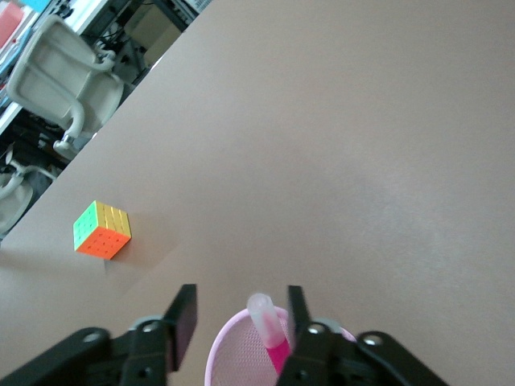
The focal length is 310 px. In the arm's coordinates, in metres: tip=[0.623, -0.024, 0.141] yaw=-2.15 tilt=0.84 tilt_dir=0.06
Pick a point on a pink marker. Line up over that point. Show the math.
Pink marker: pixel (270, 338)
Where the gripper would land: (265, 320)
Gap right in the picture ≈ -0.005 m
Gap up in the picture ≈ -0.008 m
Picture right, in the arm's axes = (cos(yaw), sin(yaw)) = (cos(-2.15), sin(-2.15)) = (-0.547, -0.837)
Picture up, in the arm's axes = (-sin(yaw), cos(yaw)) = (0.837, -0.547)
Move = gap right * picture right + gap up * picture up = -0.005 * (-0.547, -0.837) + (-0.008) * (0.837, -0.547) = (-0.004, 0.009) m
Goal = tip + move = (0.623, -0.024) + (-0.004, 0.009) = (0.619, -0.015) m
Length of the move = sqrt((-0.004)^2 + 0.009^2) = 0.010 m
Already lined up (within 0.02 m)? 0.010 < 0.02, so yes
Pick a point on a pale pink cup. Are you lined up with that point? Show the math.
Pale pink cup: pixel (219, 359)
Where the gripper would land: (265, 320)
Gap right in the picture ≈ -0.057 m
Gap up in the picture ≈ -0.016 m
Picture right, in the arm's axes = (cos(yaw), sin(yaw)) = (cos(-2.15), sin(-2.15)) = (-0.547, -0.837)
Picture up, in the arm's axes = (-sin(yaw), cos(yaw)) = (0.837, -0.547)
Move = gap right * picture right + gap up * picture up = -0.057 * (-0.547, -0.837) + (-0.016) * (0.837, -0.547) = (0.018, 0.056) m
Goal = tip + move = (0.623, -0.024) + (0.018, 0.056) = (0.641, 0.032) m
Length of the move = sqrt(0.018^2 + 0.056^2) = 0.059 m
Lined up (within 0.02 m)? 0.059 >= 0.02, so no
